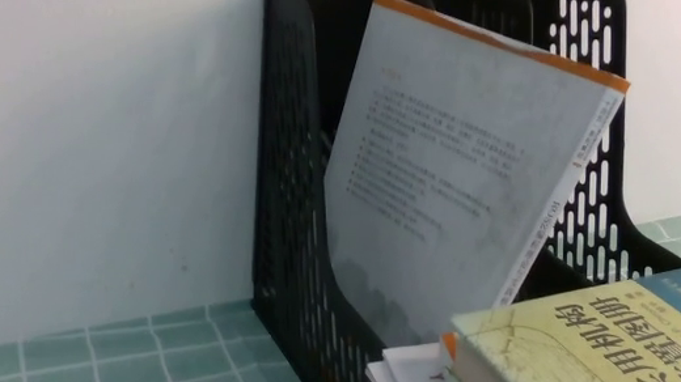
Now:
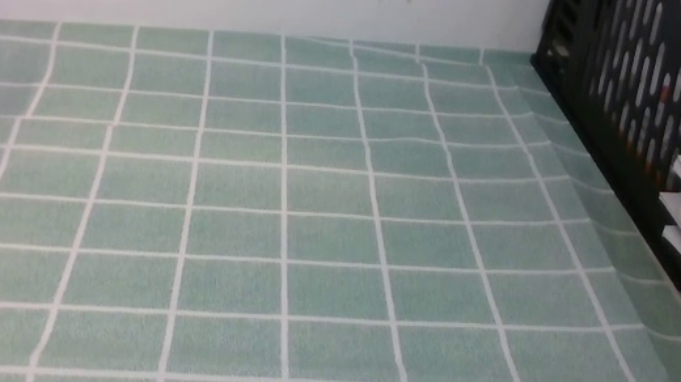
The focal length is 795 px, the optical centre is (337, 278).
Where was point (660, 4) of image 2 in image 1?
[321, 280]
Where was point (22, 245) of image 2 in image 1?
out of view
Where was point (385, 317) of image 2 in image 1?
out of view
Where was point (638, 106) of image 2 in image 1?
[328, 357]
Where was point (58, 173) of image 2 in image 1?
out of view
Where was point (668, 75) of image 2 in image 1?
[339, 336]
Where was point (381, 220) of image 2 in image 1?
out of view
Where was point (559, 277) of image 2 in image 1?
out of view
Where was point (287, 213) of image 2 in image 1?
out of view
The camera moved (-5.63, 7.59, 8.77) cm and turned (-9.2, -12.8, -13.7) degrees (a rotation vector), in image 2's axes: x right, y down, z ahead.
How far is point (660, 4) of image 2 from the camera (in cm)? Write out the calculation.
Same point in image 1: (321, 280)
Lens distortion: small
Without the rotation = (321, 280) rotated by (9.2, 12.8, 13.7) degrees = (516, 168)
Parallax in y = 168 - 4 = 164 px
Pixels from centre = 168 - 278 = -110 px
Depth = (focal length * move down - pixels from centre * move ahead) / parallax = (795 * 7.59 - (-110) * 8.77) / 164 = (6034.05 - (-964.7)) / 164 = 6998.75 / 164 = 42.7 cm
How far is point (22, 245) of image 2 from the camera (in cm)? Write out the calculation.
Same point in image 1: out of view, so can't triangulate
Depth by eye ≈ 37.3 cm
